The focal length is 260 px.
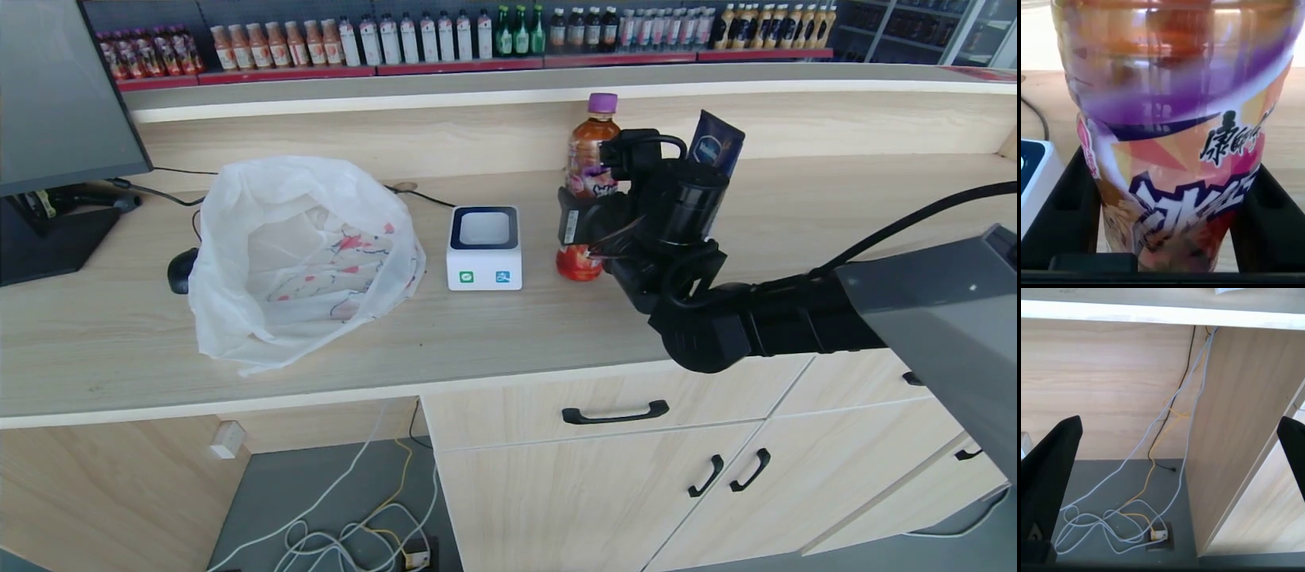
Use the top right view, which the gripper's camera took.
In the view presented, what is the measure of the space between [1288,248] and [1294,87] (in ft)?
1.141

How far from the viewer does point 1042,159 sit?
0.169m

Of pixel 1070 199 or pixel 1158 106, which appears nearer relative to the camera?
pixel 1158 106

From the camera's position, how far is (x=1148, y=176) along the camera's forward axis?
7.2 cm

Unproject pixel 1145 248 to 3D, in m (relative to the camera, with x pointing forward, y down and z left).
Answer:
(0.089, 0.037, 0.006)

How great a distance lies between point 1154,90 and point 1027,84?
1.350ft

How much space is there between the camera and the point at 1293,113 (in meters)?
0.325

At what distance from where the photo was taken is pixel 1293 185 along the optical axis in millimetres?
242

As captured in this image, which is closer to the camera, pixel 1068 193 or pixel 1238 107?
pixel 1238 107

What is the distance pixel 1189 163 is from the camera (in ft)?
0.228

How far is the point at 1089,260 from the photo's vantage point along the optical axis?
59mm

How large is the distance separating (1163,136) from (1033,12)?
412 mm

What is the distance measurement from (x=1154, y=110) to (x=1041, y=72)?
17.23 inches

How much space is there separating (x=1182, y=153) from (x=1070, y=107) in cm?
31.3

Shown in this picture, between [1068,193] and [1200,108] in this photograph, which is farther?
[1068,193]

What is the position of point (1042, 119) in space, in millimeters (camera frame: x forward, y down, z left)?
(325, -29, 158)

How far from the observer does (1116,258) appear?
6.0cm

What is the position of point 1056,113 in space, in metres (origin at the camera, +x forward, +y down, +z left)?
(0.336, -0.038, 0.143)

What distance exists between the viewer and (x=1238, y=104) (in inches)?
2.54

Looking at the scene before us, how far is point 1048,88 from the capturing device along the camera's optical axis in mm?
387
